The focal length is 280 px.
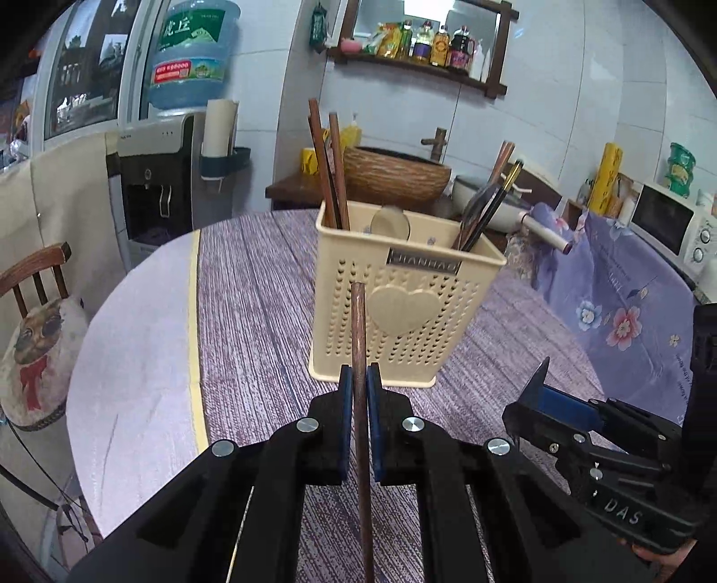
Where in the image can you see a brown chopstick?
[361, 404]

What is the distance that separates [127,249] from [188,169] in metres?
0.42

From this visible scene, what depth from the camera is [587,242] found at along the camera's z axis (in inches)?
32.89

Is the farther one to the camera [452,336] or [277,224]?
[277,224]

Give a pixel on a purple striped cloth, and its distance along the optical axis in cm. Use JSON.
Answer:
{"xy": [251, 314], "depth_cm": 31.1}

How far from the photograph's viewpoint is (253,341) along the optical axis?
27.9 centimetres

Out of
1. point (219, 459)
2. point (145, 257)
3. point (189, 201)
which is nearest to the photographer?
point (219, 459)

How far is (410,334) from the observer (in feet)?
0.74

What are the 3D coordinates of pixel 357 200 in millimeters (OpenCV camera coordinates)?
(-6, -297, 776)

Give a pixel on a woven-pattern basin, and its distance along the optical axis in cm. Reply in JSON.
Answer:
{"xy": [395, 175], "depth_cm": 74.8}

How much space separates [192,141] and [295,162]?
468mm

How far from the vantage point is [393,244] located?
0.562 feet

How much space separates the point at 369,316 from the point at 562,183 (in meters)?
1.38

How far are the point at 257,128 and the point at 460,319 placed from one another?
876 mm

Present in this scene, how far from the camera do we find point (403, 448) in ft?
0.23

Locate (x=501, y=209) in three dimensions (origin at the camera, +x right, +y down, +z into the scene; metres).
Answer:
(0.423, -0.273, 0.711)

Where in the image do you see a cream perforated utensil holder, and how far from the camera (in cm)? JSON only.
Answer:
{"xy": [403, 314], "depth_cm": 20.8}

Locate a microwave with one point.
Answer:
[672, 224]

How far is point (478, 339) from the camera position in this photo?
0.35 metres

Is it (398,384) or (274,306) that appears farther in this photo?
(274,306)

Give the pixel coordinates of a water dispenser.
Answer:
(166,180)

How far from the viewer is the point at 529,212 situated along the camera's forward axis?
0.72m

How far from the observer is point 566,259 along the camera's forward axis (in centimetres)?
69.8
